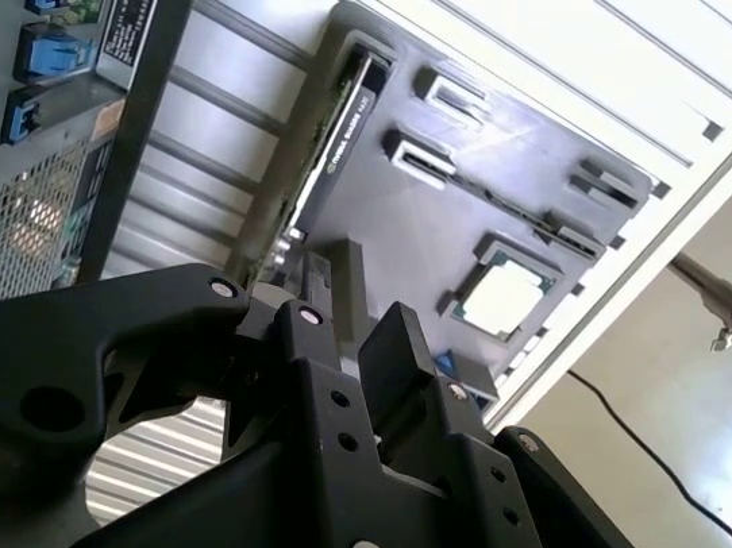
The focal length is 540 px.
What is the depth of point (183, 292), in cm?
10.1
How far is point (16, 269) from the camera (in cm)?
23.6
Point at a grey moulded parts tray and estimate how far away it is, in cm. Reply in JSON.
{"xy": [407, 158], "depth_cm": 29.3}
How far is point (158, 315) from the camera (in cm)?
9.1
